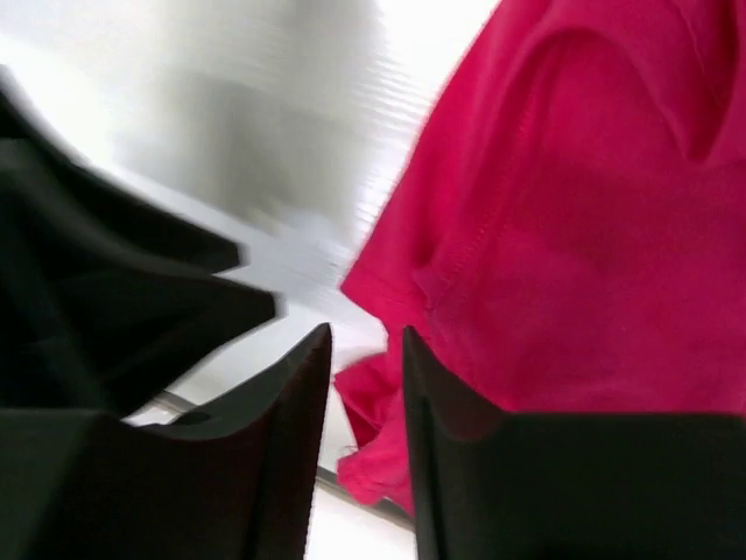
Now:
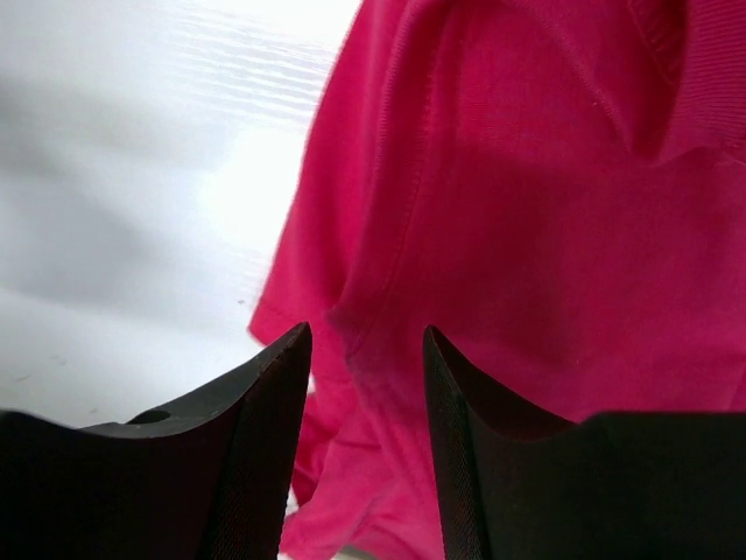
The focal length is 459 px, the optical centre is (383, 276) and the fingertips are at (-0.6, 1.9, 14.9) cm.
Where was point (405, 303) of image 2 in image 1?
[478, 274]
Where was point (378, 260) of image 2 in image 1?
[462, 235]
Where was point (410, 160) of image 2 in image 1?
[503, 161]
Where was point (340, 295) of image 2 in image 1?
[429, 262]
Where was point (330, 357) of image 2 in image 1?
[414, 310]
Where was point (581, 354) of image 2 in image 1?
[627, 326]
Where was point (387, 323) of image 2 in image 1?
[465, 289]
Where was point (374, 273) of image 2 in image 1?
[459, 247]
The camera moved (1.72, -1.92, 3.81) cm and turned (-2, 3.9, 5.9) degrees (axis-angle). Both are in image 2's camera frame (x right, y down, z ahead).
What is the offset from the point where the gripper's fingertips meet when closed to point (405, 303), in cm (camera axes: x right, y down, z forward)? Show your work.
Match in image 1: (478, 274)
Lens distortion: small
Corrected for the turn = (478, 274) rotated by (2, -3.9, -5.9) degrees = (444, 250)
Disparity in y = 250 - 303 = -53 px
Pixels from centre = 250 - 276 = -26 px
Depth = (focal length · move down - pixels from centre · move ahead) / disparity = (459 · (-1.92) - (-26) · 3.81) / (-53) = (-881.28 - (-99.06)) / (-53) = -782.22 / (-53) = 14.8 cm
Right of the camera = (x - centre x) · depth / focal length = (405 - 383) · 14.8 / 459 = 0.7 cm
Down from the camera = (y - centre y) · depth / focal length = (303 - 276) · 14.8 / 459 = 0.9 cm
Offset = (right, down, depth) - fingertips = (0.7, 0.9, 14.8) - (-0.6, 1.9, 14.9) = (1.3, -1.0, -0.1) cm
If I closed now, would that point be between the fingertips? maybe
